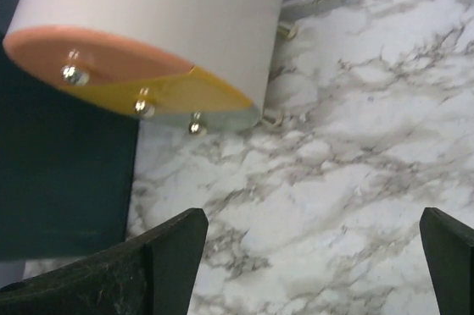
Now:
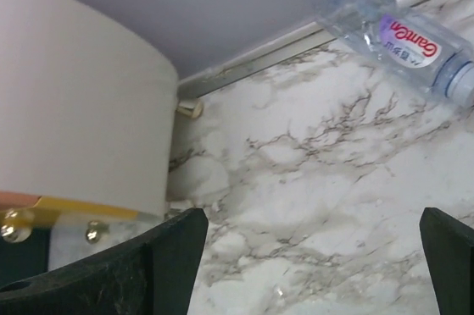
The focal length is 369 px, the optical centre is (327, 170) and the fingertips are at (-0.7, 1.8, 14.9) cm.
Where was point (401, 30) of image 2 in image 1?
out of view
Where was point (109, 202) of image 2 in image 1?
[236, 86]
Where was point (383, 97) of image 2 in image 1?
out of view
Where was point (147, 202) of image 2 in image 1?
[257, 97]
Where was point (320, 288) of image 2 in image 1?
[399, 190]
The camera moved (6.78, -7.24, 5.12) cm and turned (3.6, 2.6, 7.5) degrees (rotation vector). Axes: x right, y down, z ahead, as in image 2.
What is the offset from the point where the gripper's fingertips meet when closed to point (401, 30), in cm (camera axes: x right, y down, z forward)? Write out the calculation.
In image 1: out of view, so can't triangulate
Depth by eye ≈ 29.8 cm
Right of the camera = (x - centre x) * depth / focal length = (401 - 327) * 29.8 / 369 = 6.0 cm
Down from the camera = (y - centre y) * depth / focal length = (30 - 170) * 29.8 / 369 = -11.3 cm
From the fingertips = (right, down, depth) - fingertips = (6.0, -11.3, 29.8) - (-0.7, 1.8, 14.9) = (6.7, -13.1, 14.9) cm
Is that point where the fingertips would close? no
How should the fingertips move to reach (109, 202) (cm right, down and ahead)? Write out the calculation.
In image 1: (236, 86)
Lens distortion: small
Without the rotation = (236, 86) rotated by (-3.6, -2.6, -7.5) degrees = (210, 123)
Shift in x = 210 - 109 = 101 px
Pixels from centre = 210 - 327 = -117 px
Depth = (focal length * move right - pixels from centre * move ahead) / shift = (369 * 6.78 - (-117) * 5.12) / 101 = (2501.82 - (-599.04)) / 101 = 3100.86 / 101 = 30.7 cm
Right of the camera ≈ -18.3 cm
Down from the camera ≈ 2.7 cm
From the fingertips = (right, down, depth) - fingertips = (-18.3, 2.7, 30.7) - (-0.7, 1.8, 14.9) = (-17.6, 0.9, 15.8) cm
Is that point where the fingertips would close? no
